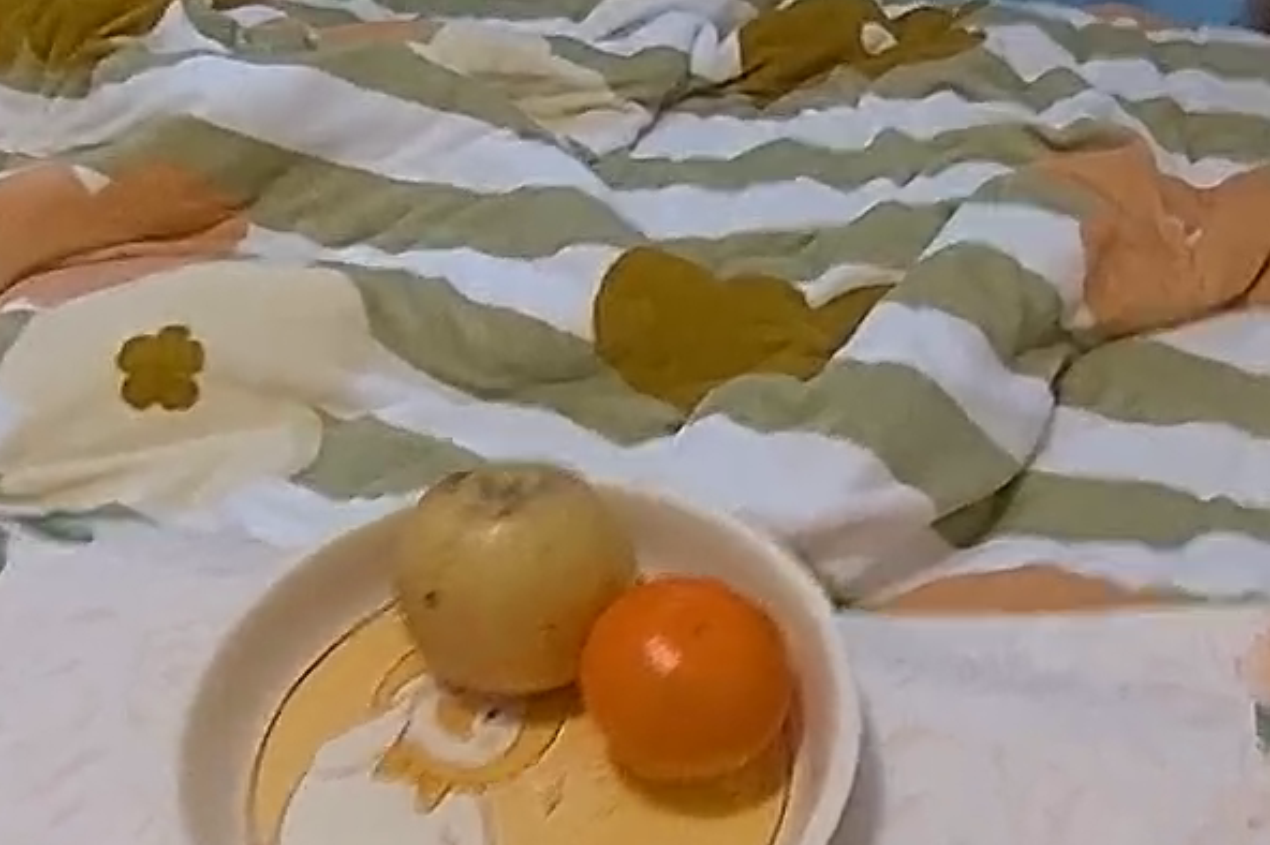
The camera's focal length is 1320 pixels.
How much jaw opening does the small orange at <678, 672> require? About 5.8 centimetres.
If I'm looking through this camera, how far away is the bowl at <331, 760>? About 39.7 centimetres.
From this vantage point, how far off is the small orange at <678, 672>? About 35.3 centimetres.
